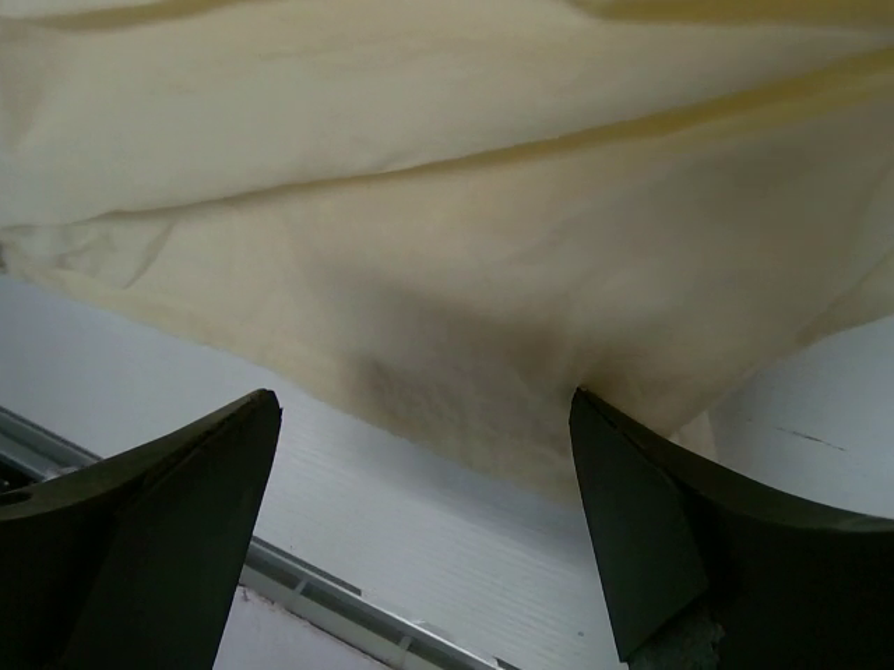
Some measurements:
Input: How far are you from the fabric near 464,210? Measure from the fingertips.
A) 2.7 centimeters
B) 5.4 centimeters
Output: B
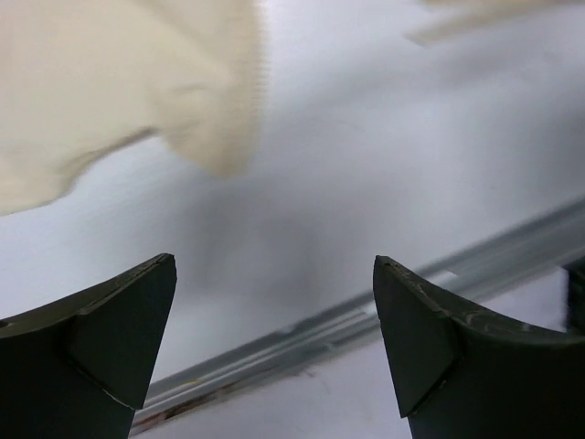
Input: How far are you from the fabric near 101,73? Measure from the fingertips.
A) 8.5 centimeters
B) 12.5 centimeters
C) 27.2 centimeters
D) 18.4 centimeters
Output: B
